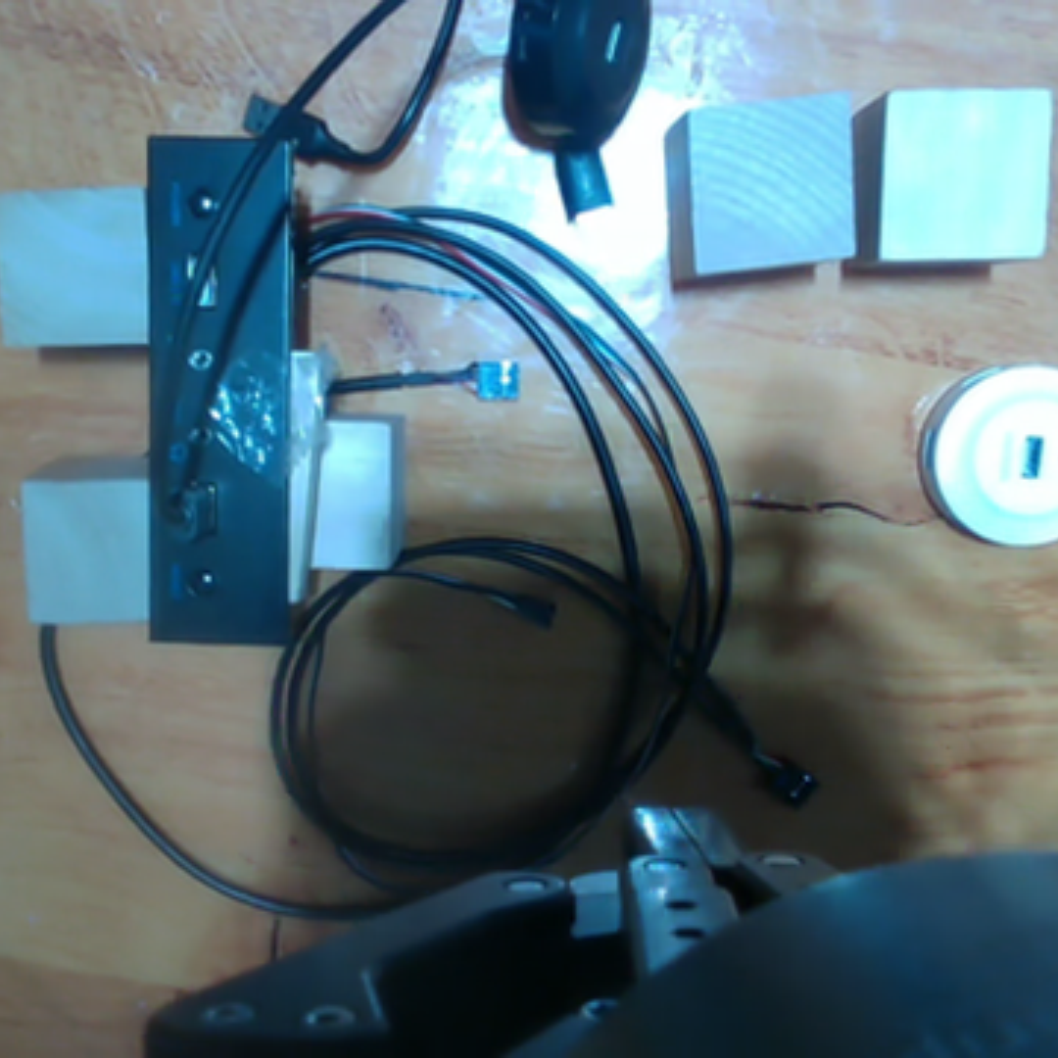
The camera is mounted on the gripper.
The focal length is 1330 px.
How wide is the block at column 759, row 157, so I know how far to open the claw? (in millimeters) Just the number.
55
What is the distance between the camera and the block at column 759, row 157? (in millimeters) Just the number.
401
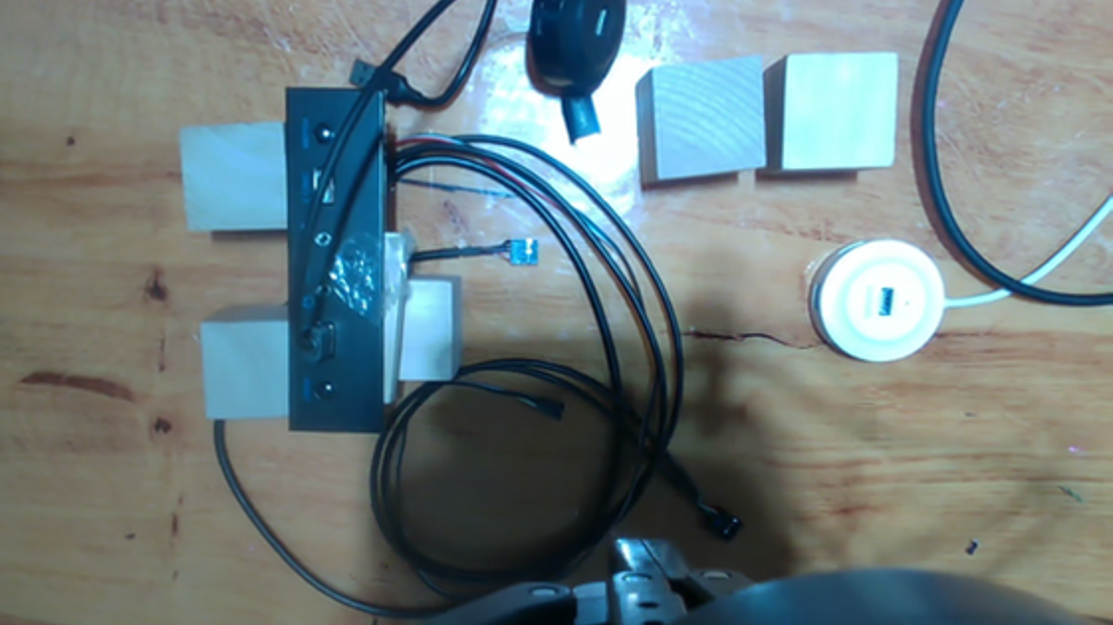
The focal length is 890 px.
What is the distance between the camera and the block at column 701, row 100? (in millimeters) Just the number.
400
